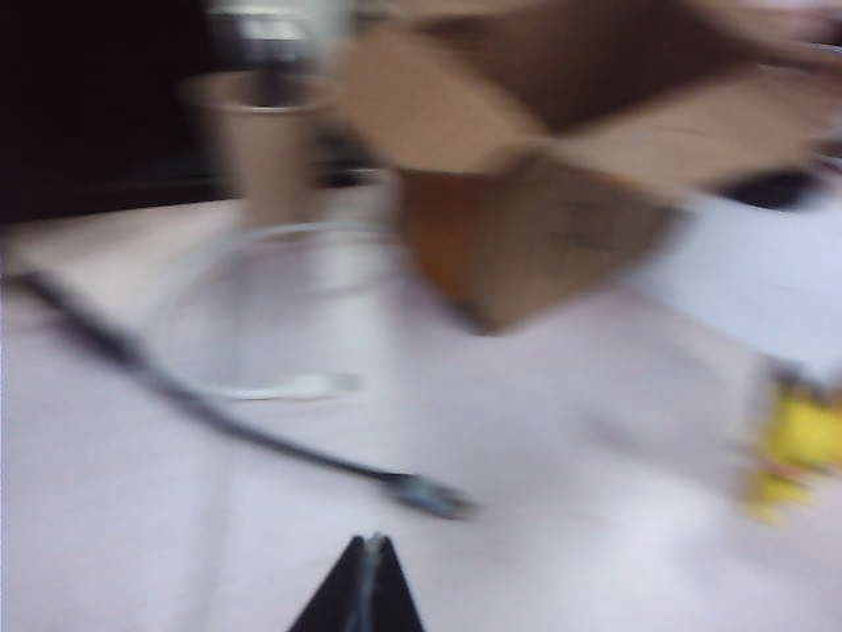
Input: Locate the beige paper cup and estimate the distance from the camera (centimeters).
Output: (265, 146), 35.1 cm
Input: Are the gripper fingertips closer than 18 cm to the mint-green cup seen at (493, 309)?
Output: mint-green cup not found
